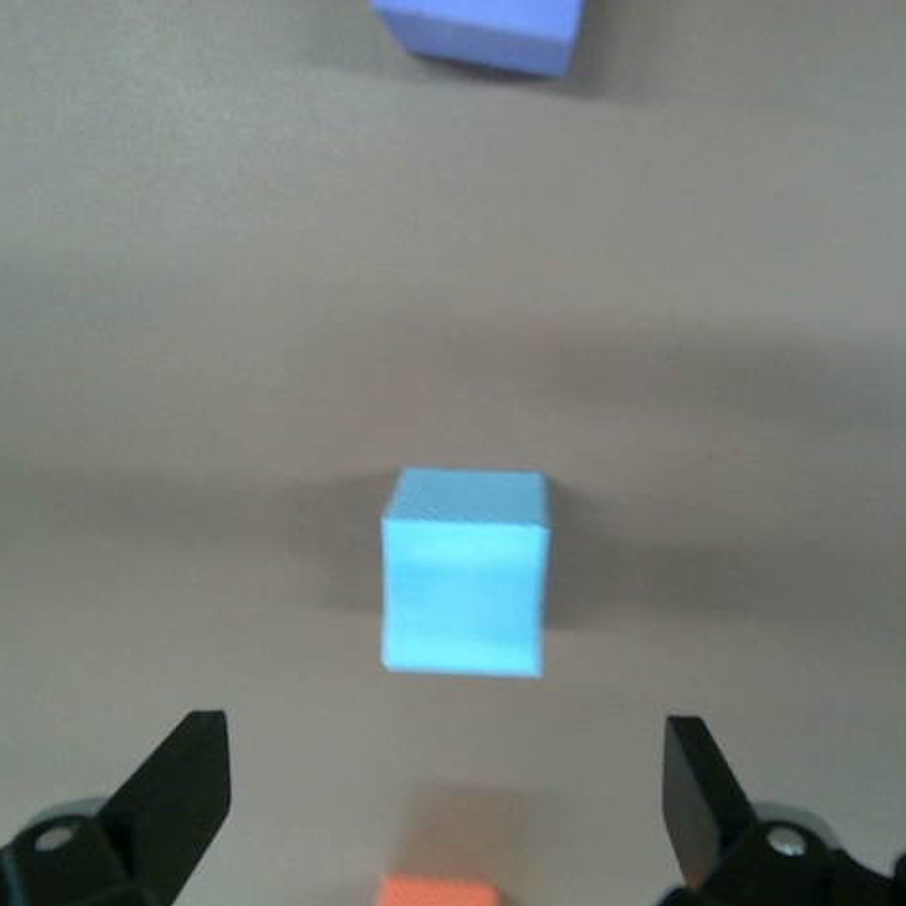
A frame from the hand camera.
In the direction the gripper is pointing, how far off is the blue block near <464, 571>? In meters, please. ~0.105 meters
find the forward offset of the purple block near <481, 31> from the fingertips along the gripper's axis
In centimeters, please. ~8.3 centimeters
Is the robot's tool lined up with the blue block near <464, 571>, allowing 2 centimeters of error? yes
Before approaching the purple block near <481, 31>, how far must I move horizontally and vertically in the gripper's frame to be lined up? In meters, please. right by 0.005 meters, up by 0.183 meters
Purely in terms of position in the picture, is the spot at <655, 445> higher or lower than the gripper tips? higher
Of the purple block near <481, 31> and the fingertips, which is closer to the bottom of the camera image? the fingertips
